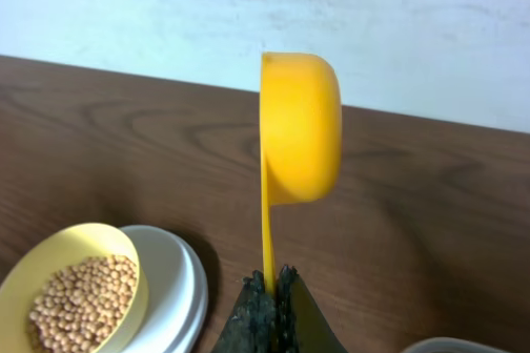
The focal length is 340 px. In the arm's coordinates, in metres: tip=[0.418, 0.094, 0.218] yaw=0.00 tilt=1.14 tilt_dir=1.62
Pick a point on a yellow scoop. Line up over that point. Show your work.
Yellow scoop: pixel (301, 111)
Spot straight below the gripper: below the picture
Gap right in the picture ≈ 0.015 m
Gap up in the picture ≈ 0.060 m
Picture right, in the arm's axes = (cos(yaw), sin(yaw)) = (cos(0.00), sin(0.00)) = (1.000, 0.000)
Picture up, in the arm's axes = (-sin(yaw), cos(yaw)) = (0.000, 1.000)
Move = gap right * picture right + gap up * picture up = 0.015 * (1.000, 0.000) + 0.060 * (0.000, 1.000) = (0.015, 0.060) m
New position = tip + move = (0.418, 0.094) + (0.015, 0.060) = (0.433, 0.154) m
Length of the move = sqrt(0.015^2 + 0.060^2) = 0.062 m
Lined up before the move (within 0.02 m)? 0.062 >= 0.02, so no
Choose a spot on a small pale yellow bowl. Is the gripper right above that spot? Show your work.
Small pale yellow bowl: pixel (93, 239)
Spot straight below the gripper: below the picture
Gap right in the picture ≈ -0.168 m
Gap up in the picture ≈ 0.122 m
Picture right, in the arm's axes = (cos(yaw), sin(yaw)) = (cos(0.00), sin(0.00)) = (1.000, 0.000)
Picture up, in the arm's axes = (-sin(yaw), cos(yaw)) = (0.000, 1.000)
Move = gap right * picture right + gap up * picture up = -0.168 * (1.000, 0.000) + 0.122 * (0.000, 1.000) = (-0.168, 0.122) m
New position = tip + move = (0.418, 0.094) + (-0.168, 0.122) = (0.250, 0.216) m
Length of the move = sqrt((-0.168)^2 + 0.122^2) = 0.208 m
Lined up (within 0.02 m)? 0.208 >= 0.02, so no
